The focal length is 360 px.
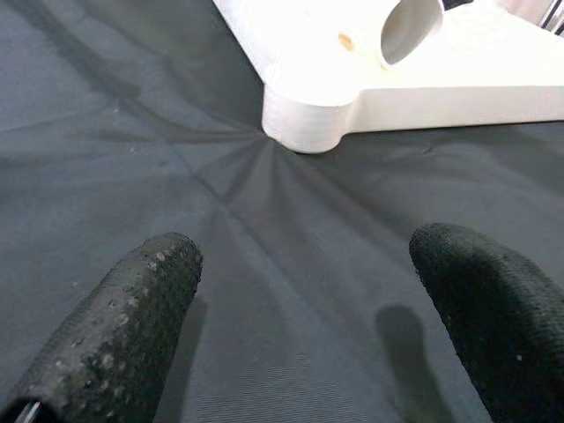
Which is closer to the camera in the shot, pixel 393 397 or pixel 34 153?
pixel 393 397

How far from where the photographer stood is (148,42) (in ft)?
0.85

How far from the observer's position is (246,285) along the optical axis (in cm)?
13.0

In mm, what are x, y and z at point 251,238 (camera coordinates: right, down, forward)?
(-15, 11, 147)

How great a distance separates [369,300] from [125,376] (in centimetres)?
9.5

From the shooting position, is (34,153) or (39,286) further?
(34,153)

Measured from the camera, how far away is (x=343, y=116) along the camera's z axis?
19.3 centimetres

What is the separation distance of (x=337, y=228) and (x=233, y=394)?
0.08 metres

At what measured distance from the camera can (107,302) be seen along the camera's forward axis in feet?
0.21

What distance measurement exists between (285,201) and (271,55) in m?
0.11

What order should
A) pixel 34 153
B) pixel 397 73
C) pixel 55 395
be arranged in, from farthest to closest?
pixel 397 73
pixel 34 153
pixel 55 395

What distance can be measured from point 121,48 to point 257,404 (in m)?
0.25

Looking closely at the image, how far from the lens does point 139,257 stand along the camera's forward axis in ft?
0.26

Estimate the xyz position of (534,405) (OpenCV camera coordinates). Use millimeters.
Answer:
(42, 33, 61)

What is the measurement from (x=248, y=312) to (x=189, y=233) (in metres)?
0.04

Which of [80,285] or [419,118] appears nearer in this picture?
[80,285]

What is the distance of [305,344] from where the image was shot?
11.8 centimetres

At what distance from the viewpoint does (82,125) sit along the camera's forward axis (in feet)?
0.59

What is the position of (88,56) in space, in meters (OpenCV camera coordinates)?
(-0.130, -0.101, 0.230)

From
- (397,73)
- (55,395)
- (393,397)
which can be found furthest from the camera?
(397,73)

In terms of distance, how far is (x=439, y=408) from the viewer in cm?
11.0

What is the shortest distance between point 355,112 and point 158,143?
10.9cm

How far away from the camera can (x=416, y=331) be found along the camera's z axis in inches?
5.07
